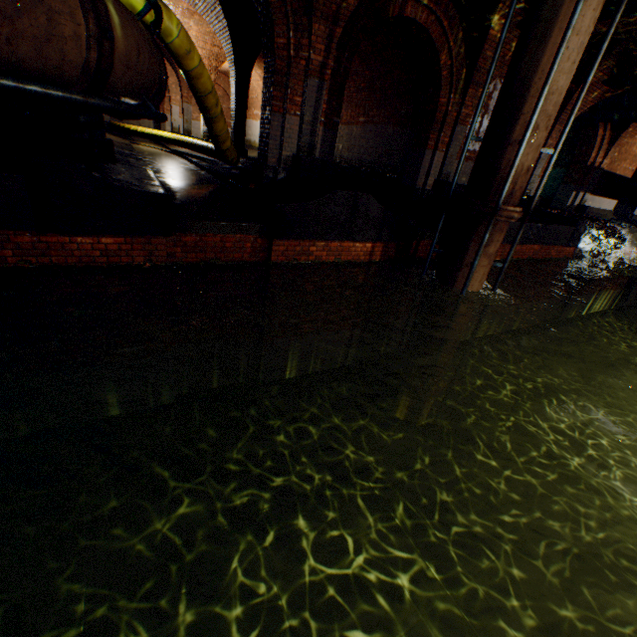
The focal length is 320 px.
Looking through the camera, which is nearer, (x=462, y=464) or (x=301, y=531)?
(x=301, y=531)

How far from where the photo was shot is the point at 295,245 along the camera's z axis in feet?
20.8

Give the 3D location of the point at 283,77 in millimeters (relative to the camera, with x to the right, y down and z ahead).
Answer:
(-763, -5210, 6875)

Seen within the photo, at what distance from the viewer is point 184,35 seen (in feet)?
15.8

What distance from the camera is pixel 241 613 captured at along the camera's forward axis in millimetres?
4742

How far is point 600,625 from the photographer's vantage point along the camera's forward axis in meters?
5.34

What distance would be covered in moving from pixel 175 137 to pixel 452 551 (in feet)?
53.3

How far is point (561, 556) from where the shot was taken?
20.6 feet

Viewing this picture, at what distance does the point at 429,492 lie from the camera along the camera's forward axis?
7.05 metres

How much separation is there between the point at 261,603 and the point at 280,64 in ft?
32.6

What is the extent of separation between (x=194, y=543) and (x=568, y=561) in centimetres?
709

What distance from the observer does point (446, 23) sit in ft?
25.9

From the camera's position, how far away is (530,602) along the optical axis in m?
5.50

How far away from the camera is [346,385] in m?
8.66

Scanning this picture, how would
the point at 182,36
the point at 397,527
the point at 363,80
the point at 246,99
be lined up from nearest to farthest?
the point at 182,36
the point at 397,527
the point at 246,99
the point at 363,80

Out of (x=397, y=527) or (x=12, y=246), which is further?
(x=397, y=527)

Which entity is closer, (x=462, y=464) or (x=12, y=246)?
(x=12, y=246)

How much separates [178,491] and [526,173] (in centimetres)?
848

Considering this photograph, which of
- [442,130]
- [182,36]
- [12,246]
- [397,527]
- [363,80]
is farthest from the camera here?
[363,80]

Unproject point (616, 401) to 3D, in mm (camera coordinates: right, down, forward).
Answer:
(10771, 3003, 11508)

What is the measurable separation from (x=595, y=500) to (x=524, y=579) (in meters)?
3.19

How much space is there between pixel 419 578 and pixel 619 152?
19967mm

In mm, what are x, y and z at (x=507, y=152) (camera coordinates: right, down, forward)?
(3287, -2888, 5551)
